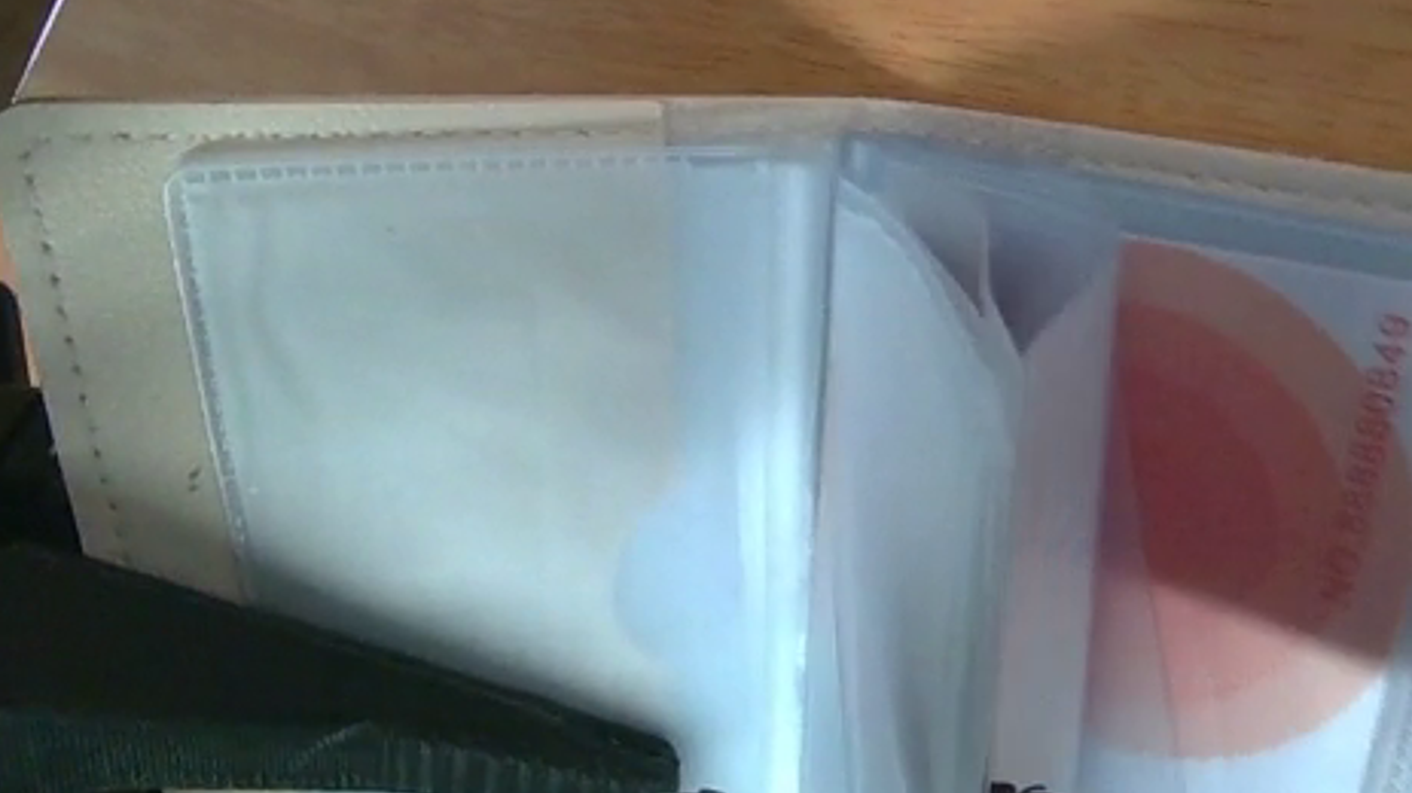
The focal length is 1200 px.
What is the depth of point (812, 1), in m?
0.124
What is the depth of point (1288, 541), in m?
0.116
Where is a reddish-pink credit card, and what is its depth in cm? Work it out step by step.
Position in the image: (1288, 391)
Endpoints: (1095, 617), (1387, 667)
Span in pixels = √((1387 - 1095)² + (667 - 617)²) = 296 px
Real span ≈ 2.9 cm
Distance from the camera = focal length · real span / span in pixels = 1200 · 2.9 / 296 = 11.8 cm
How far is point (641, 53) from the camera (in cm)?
13.7
